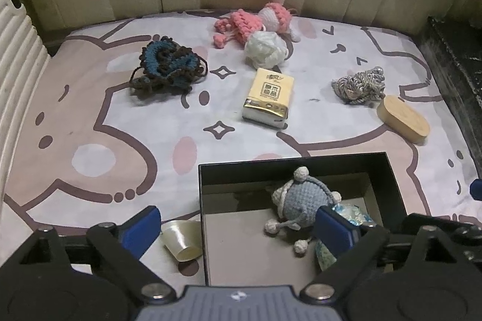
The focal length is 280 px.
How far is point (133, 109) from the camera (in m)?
0.349
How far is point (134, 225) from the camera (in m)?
0.112
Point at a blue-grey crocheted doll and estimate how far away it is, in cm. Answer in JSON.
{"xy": [299, 199], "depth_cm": 25.3}
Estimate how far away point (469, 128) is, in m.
0.363
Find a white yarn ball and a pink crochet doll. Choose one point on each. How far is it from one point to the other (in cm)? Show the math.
White yarn ball: at (266, 48), depth ≈ 36.5 cm
Pink crochet doll: at (274, 17), depth ≈ 40.6 cm
Offset across the image ≈ 7.2 cm
Depth offset = 40.6 - 36.5 = 4.1 cm
Total distance = sqrt(offset across the image^2 + depth offset^2) = sqrt(7.2^2 + 4.1^2) = 8.3 cm
